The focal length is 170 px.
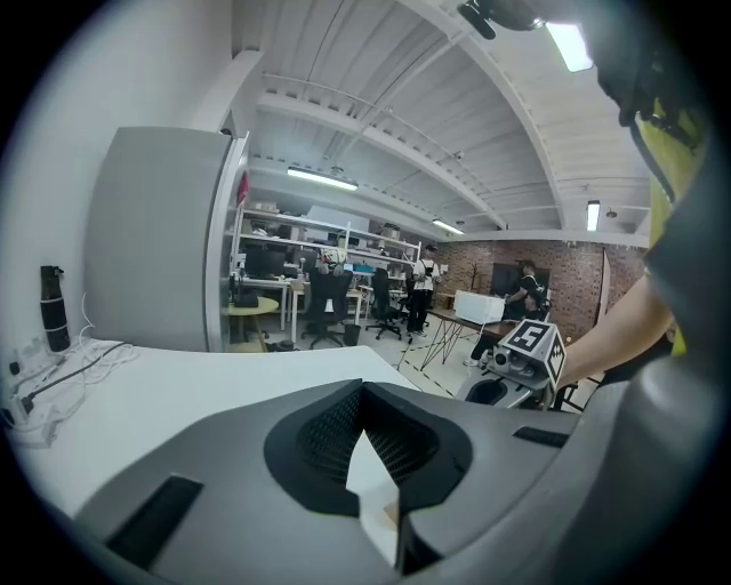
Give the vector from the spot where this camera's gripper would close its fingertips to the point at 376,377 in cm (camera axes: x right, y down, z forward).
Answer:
(2.6, 19.9, 37.9)

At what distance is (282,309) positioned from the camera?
2.41m

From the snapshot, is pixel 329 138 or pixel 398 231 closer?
pixel 329 138

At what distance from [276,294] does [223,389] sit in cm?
290.5

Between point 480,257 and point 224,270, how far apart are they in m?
5.13

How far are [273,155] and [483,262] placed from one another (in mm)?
5237

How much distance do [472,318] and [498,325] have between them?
0.34 meters

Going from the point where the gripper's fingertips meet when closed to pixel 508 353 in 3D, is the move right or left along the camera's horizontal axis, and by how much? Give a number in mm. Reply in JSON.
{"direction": "right", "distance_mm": 198}

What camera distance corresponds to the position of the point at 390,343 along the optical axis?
2.54m

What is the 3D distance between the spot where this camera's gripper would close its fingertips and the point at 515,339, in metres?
0.24

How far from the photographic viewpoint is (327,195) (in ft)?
10.81

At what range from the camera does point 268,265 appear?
243.1cm

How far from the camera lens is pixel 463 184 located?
2.50 m

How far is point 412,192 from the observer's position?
3.26 metres

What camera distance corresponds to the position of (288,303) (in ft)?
8.91

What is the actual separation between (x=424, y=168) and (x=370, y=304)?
2566 mm

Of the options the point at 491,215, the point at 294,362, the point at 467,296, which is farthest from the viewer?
the point at 491,215

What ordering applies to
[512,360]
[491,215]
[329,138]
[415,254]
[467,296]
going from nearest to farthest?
[512,360] < [467,296] < [329,138] < [491,215] < [415,254]

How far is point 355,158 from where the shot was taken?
2.36 m

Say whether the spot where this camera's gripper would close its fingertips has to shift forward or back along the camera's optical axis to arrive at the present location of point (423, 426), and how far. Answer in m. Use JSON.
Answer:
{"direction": "back", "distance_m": 0.055}

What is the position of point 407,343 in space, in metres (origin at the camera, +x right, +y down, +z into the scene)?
(0.670, 0.785, 2.636)

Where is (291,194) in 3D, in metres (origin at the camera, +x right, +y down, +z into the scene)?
(-1.458, -1.984, 3.021)

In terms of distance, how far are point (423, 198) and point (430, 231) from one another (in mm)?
1305

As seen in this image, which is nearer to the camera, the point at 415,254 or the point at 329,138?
the point at 329,138

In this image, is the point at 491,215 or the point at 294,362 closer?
the point at 294,362

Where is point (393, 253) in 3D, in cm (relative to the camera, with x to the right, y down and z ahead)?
(71.7, -102.8, 423.1)

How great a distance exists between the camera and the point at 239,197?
0.61m
